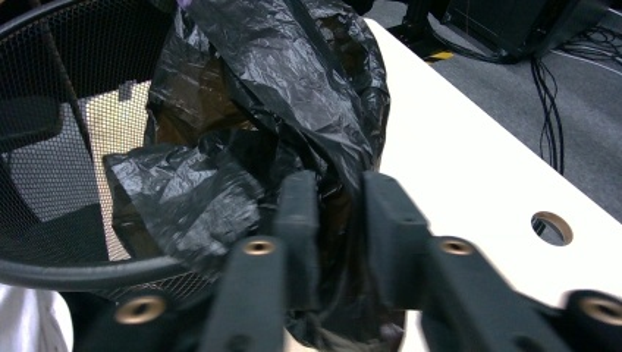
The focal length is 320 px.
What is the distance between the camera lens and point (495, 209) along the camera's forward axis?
429 mm

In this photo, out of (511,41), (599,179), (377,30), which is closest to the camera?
(377,30)

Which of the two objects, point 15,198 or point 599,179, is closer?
point 15,198

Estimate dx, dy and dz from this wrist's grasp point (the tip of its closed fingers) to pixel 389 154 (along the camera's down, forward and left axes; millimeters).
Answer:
(-42, 369, -112)

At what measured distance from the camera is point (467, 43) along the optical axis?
1717 millimetres

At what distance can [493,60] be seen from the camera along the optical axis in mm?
1643

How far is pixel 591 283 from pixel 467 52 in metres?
1.597

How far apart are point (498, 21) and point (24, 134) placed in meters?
1.864

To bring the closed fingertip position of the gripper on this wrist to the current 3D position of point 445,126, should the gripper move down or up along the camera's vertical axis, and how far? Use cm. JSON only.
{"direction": "up", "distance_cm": 9.0}

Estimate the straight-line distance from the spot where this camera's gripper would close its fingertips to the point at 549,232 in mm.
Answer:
430

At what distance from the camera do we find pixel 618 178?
123.0 cm

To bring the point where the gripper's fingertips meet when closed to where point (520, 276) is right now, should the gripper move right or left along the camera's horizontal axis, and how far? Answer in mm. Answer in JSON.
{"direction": "right", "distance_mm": 242}

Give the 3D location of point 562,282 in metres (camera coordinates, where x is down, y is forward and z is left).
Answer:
(0.125, 0.374, -0.299)

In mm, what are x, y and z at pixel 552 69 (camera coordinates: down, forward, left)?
(-550, 1617, -1244)

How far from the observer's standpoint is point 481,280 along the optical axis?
0.060m

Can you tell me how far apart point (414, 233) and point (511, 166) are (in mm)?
482

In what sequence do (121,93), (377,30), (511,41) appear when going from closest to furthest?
(121,93) < (377,30) < (511,41)

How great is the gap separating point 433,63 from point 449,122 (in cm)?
129.7

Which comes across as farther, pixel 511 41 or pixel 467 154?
pixel 511 41

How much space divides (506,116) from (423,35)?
0.632m

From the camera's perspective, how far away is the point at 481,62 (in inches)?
65.12

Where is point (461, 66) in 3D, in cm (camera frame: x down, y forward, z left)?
(-56.9, 163.4, -78.3)

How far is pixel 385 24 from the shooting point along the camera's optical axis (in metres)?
1.734

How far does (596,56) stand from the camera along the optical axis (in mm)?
1683

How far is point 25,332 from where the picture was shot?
33.0cm

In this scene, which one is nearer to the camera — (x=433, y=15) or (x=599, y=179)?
(x=599, y=179)

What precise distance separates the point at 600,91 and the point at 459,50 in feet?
2.214
